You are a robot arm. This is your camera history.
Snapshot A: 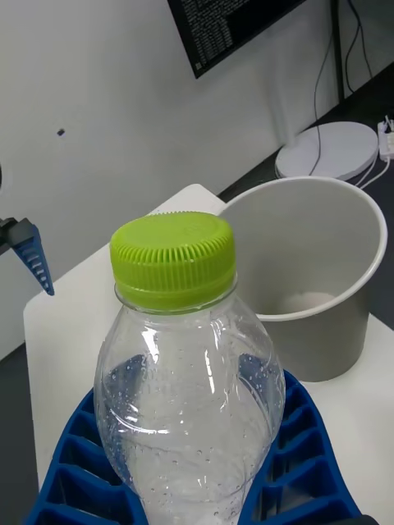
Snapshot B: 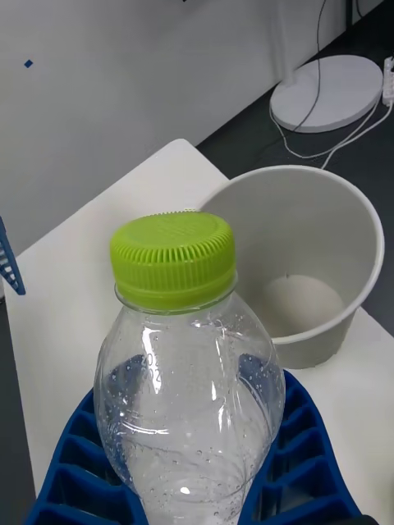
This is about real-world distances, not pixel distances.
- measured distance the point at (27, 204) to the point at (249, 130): 1.28 m
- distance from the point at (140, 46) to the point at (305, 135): 0.92 m
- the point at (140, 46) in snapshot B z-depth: 1.42 m
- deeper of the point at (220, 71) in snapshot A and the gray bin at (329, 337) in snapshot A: The point at (220, 71) in snapshot A
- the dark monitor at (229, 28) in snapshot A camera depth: 1.27 m
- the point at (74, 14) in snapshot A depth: 1.26 m
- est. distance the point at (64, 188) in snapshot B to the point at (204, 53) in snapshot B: 0.98 m
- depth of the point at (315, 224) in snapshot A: 0.45 m
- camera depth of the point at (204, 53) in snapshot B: 1.59 m
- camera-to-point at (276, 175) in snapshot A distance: 2.03 m
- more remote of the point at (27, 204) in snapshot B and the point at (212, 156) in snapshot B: The point at (212, 156) in snapshot B
